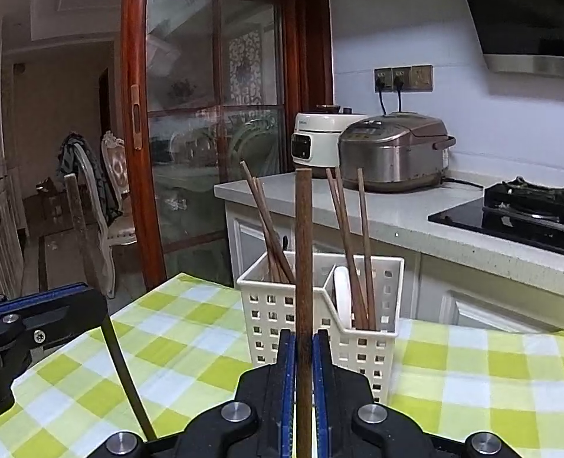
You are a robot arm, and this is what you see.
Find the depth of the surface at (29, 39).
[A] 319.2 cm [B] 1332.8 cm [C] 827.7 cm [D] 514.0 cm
[A]

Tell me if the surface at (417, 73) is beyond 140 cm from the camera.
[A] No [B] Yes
[A]

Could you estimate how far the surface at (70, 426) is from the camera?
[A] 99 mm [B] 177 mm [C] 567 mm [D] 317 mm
[D]

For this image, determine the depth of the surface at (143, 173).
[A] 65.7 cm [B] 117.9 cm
[B]

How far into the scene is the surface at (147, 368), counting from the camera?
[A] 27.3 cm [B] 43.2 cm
[B]

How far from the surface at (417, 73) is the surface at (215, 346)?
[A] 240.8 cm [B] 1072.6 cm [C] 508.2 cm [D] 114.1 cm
[D]

